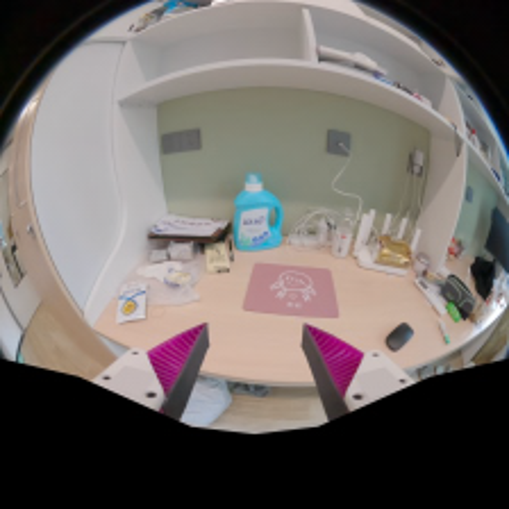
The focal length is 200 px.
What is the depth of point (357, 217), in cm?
73.6
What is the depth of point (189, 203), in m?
0.804
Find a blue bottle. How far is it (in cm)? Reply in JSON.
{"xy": [257, 214], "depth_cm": 66.6}
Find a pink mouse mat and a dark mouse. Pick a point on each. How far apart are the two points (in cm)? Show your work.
Pink mouse mat: at (289, 287), depth ≈ 58.0 cm
Dark mouse: at (401, 337), depth ≈ 37.4 cm
Gap in the image plane ≈ 30.1 cm
Depth gap = 58.0 - 37.4 = 20.6 cm
Total distance = √(gap in the image plane² + depth gap²) = √(30.1² + 20.6²) = 36.5 cm
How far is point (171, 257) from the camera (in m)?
0.658
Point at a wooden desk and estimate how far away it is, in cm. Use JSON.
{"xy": [239, 341], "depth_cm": 42.8}
